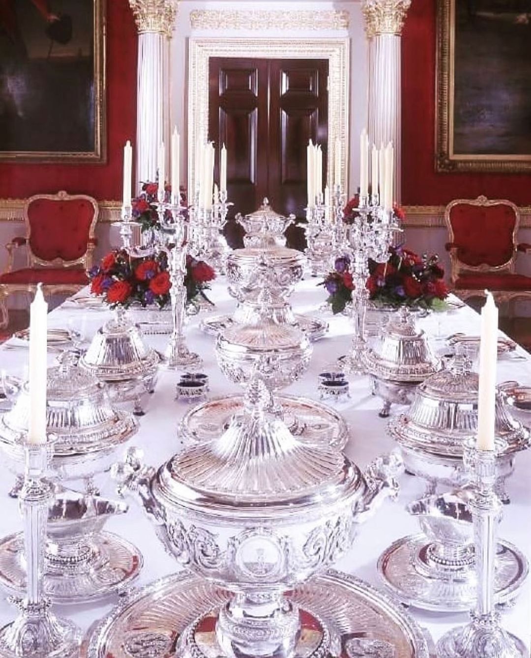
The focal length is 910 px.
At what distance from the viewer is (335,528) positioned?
3.26 ft

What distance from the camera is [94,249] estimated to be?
25.5 feet

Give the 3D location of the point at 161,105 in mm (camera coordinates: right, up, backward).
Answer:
(-856, 1829, -7422)

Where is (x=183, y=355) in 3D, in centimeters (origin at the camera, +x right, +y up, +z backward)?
(-23, -7, -258)

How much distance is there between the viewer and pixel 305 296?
3.91 m

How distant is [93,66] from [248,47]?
4.30 ft

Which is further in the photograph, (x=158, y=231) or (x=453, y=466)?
(x=158, y=231)

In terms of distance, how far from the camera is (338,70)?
7.63 metres

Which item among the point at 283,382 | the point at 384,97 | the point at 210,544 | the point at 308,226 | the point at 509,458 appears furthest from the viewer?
the point at 384,97

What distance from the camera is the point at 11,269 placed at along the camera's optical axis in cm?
750

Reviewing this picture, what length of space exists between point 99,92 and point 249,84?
1.27m

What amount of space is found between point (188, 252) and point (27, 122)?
5258 millimetres

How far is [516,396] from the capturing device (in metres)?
2.05

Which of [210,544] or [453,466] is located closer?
[210,544]

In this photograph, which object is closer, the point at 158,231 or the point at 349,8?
the point at 158,231

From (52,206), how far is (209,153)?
5031mm

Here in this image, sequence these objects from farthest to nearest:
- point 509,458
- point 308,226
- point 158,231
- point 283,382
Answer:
point 308,226, point 158,231, point 283,382, point 509,458

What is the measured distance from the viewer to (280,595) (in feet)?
3.46

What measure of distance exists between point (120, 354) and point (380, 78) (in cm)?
572

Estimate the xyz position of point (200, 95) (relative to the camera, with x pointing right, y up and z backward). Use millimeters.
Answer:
(-552, 1983, -7676)

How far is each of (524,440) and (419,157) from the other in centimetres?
648

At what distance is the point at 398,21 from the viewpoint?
24.0ft

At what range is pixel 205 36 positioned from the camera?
7602 mm
